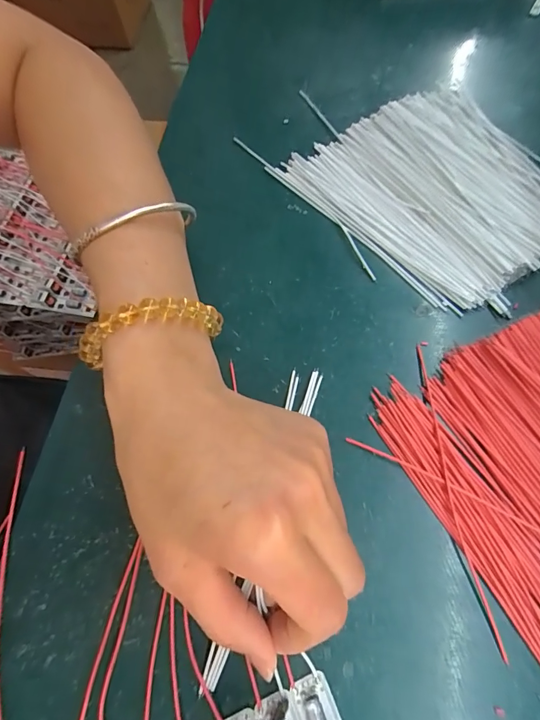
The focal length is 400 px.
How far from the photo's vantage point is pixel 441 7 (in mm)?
348

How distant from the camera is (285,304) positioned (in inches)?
9.00

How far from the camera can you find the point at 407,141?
0.256 meters

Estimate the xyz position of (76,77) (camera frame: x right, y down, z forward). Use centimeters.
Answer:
(-9.8, -14.5, 21.8)

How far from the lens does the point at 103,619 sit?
0.566 feet

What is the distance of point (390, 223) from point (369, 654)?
8.78 inches

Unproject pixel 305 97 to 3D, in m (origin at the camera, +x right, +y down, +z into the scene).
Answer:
(0.027, -0.187, 0.290)

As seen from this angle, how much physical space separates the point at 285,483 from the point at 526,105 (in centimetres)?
31.4

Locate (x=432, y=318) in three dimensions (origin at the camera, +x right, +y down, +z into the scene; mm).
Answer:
(91, -23, 219)

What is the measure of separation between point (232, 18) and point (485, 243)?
24.6cm

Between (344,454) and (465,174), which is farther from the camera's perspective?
(465,174)

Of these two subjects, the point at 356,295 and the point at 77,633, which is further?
the point at 356,295

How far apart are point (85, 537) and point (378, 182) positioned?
0.255 meters

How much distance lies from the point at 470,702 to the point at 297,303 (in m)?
0.194

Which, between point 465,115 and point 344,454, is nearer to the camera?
point 344,454

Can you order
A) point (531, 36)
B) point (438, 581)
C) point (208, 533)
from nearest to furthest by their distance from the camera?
point (208, 533) → point (438, 581) → point (531, 36)

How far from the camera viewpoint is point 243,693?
15.9 centimetres

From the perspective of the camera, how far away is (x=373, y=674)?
0.159 meters

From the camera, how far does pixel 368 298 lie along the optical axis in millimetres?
225

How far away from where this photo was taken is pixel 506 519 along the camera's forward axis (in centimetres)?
17.1

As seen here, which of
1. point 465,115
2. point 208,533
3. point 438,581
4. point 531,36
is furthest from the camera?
point 531,36

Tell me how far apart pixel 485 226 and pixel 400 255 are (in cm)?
5.1

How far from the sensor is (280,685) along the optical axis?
0.158 m
